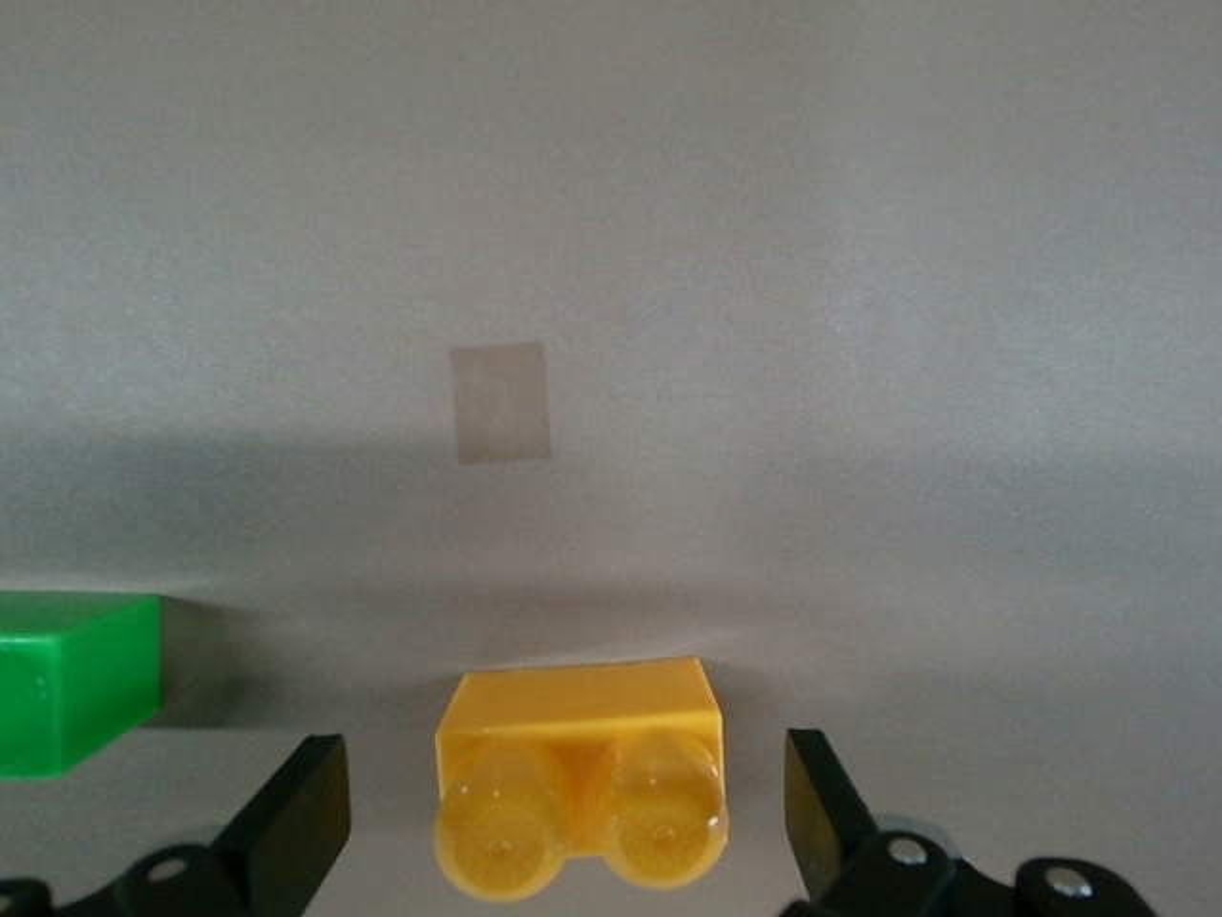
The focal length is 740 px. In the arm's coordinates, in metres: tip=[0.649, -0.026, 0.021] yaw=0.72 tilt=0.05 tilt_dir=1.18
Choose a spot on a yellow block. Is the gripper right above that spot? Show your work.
Yellow block: pixel (575, 759)
Going straight down, the gripper lands at: (570, 746)
Error right in the image ≈ 0.001 m
Error up in the image ≈ -0.001 m
Image right, in the arm's axes = (cos(yaw), sin(yaw)) = (cos(0.72), sin(0.72)) = (0.752, 0.659)
Image up, in the arm's axes = (-sin(yaw), cos(yaw)) = (-0.659, 0.752)
Move = error right × image right + error up × image up = 0.001 × (0.752, 0.659) + (-0.001) × (-0.659, 0.752) = (0.001, 0.000) m
New position = tip + move = (0.649, -0.026) + (0.001, 0.000) = (0.650, -0.026) m
Length of the move = √(0.001² + 0.000²) = 0.001 m
Lined up (within 0.02 m)? 0.001 < 0.02, so yes
